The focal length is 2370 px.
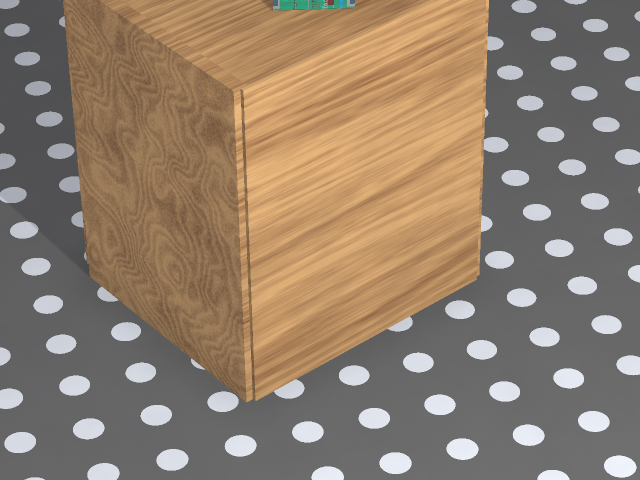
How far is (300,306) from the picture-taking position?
188.7 centimetres

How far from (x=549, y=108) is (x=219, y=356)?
493mm

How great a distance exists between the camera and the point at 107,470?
6.046 feet

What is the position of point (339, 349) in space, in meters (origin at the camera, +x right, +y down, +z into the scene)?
(0.016, 0.090, 1.947)

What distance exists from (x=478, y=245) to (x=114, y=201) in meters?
0.313

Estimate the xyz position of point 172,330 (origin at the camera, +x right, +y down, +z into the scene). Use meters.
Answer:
(-0.122, 0.075, 1.956)

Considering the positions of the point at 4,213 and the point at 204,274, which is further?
the point at 4,213

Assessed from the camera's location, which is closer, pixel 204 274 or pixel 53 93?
pixel 204 274

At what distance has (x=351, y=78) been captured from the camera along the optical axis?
179.8cm

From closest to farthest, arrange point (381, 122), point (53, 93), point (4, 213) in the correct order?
point (381, 122) → point (4, 213) → point (53, 93)

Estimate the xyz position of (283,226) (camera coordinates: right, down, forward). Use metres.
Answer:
(-0.028, -0.010, 1.827)

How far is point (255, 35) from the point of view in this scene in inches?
70.28

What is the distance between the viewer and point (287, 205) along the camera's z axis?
71.59 inches

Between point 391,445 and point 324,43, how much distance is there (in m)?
0.325

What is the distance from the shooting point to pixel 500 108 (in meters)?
2.237

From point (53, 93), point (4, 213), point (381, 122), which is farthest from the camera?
point (53, 93)

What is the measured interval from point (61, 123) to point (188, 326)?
1.220 feet

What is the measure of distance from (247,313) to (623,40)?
25.45 inches

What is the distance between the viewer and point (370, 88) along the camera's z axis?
1818 mm

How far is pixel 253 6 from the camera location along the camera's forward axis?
181.8 cm

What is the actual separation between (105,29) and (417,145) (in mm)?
265

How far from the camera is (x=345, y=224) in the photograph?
6.154ft

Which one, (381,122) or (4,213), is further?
(4,213)
